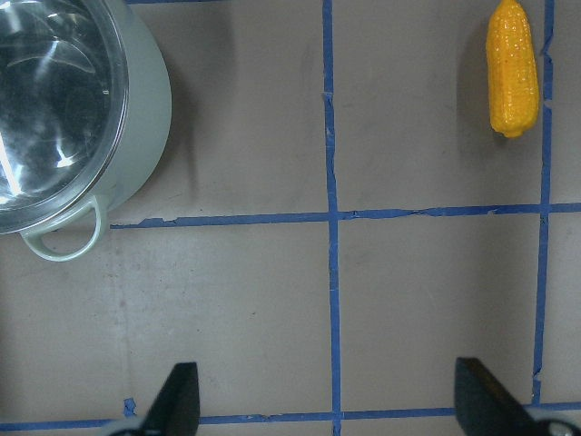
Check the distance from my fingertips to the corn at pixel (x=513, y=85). The fingertips are 37.8 centimeters from the corn at pixel (x=513, y=85).
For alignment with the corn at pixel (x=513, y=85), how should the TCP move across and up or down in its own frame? Aligning the claw with the corn at pixel (x=513, y=85) in the gripper's own frame takes 20.6 centimeters to the right and 16.5 centimeters up.
